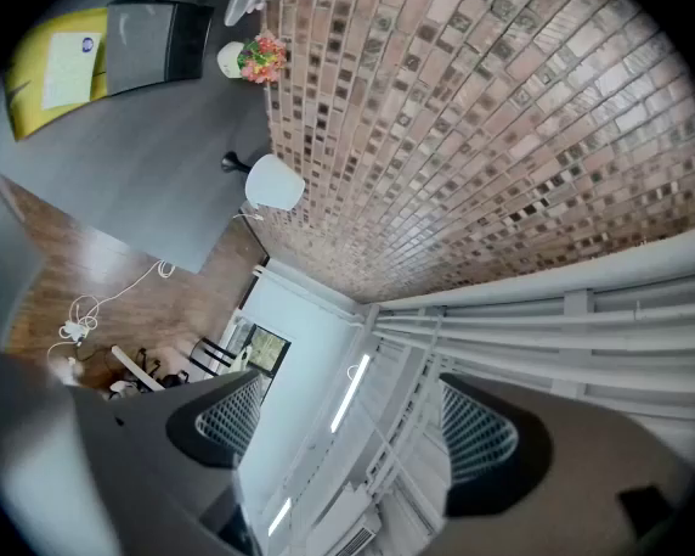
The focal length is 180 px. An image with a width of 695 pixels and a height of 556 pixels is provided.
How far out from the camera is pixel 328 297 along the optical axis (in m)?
3.823

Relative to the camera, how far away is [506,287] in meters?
1.009

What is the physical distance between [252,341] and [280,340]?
0.627 meters

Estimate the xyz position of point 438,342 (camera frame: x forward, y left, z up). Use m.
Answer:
(1.565, -0.859, -0.604)

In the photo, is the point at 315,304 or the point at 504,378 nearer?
the point at 504,378

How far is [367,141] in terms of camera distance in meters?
0.669

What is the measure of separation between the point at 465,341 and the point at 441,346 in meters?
0.225

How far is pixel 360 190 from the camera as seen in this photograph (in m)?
0.966

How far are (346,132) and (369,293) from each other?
7.833 ft

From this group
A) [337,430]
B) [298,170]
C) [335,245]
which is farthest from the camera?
[337,430]

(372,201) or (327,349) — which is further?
(327,349)

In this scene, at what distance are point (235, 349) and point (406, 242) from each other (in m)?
4.015

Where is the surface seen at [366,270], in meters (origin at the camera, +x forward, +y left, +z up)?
(2.030, -0.210, 0.083)

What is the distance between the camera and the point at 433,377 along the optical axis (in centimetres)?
160.7

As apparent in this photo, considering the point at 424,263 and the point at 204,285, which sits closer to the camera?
the point at 424,263

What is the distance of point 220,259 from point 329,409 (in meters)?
2.992

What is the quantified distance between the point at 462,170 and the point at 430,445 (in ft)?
7.052

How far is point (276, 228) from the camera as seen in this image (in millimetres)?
2043

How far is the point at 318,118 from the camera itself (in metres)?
0.640

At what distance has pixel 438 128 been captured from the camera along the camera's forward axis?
0.493m

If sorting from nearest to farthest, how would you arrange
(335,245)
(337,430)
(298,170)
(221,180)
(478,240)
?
(221,180), (478,240), (298,170), (335,245), (337,430)

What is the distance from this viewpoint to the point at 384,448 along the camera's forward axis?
1.437m

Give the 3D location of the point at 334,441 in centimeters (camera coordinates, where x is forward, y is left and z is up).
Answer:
(267.5, 24.1, -301.7)
